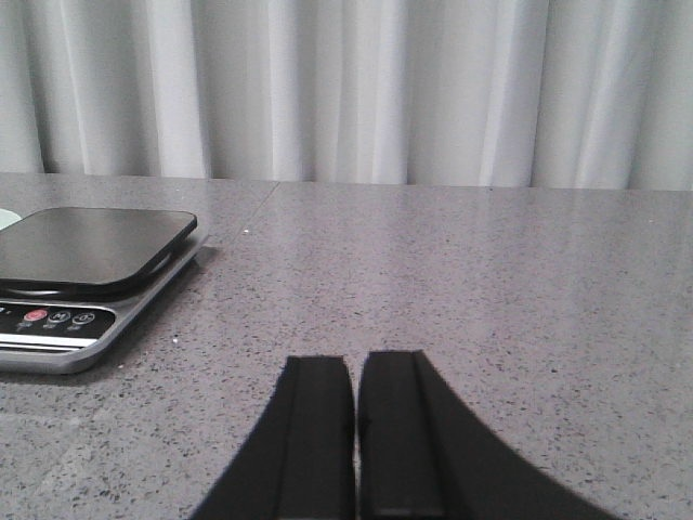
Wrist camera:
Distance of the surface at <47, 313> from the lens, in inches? Roughly 12.6 in from the viewpoint.
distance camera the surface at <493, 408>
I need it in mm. Roughly 279 mm.
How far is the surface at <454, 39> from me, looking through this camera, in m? About 0.667 m.
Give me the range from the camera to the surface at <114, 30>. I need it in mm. Estimated at 698 mm.
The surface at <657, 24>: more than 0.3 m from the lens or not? Yes.
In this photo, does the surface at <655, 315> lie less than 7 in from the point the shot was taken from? No.
